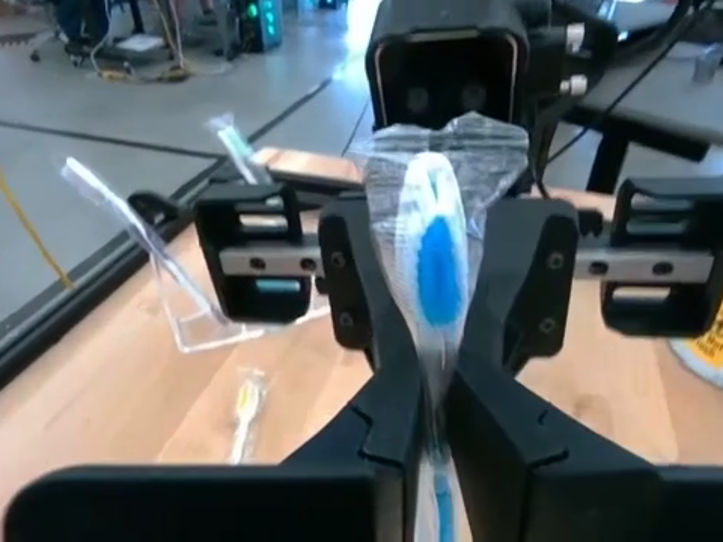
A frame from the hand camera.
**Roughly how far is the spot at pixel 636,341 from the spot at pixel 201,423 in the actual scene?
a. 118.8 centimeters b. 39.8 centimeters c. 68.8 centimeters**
b.

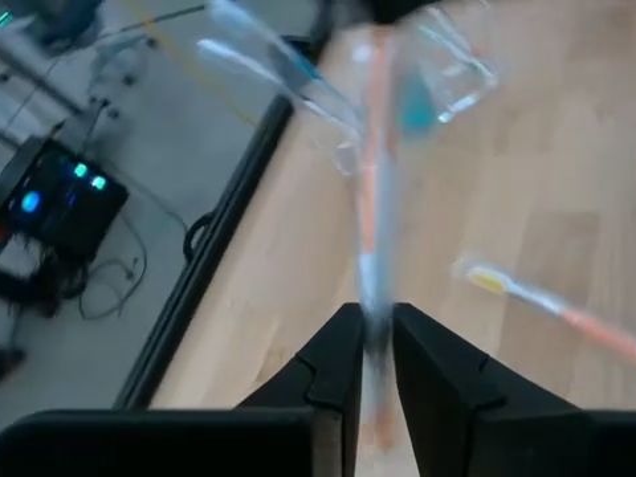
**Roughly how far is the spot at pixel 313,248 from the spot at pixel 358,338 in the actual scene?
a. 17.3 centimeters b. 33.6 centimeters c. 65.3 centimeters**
b.

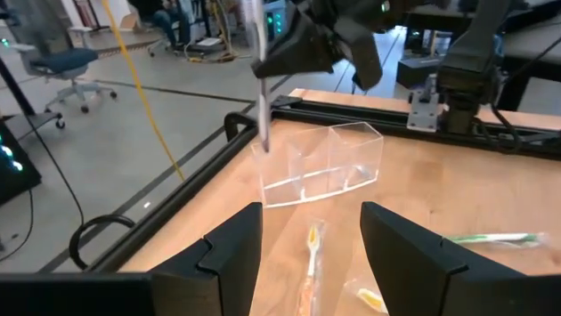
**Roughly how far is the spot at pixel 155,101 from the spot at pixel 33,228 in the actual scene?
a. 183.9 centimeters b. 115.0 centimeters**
a.

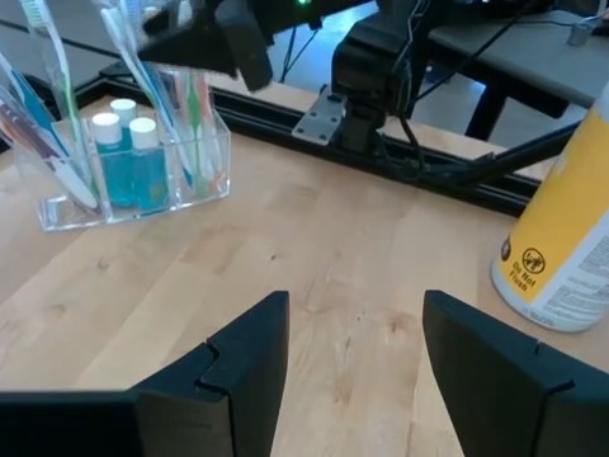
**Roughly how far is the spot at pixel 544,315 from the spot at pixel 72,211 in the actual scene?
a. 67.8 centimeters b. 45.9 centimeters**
b.

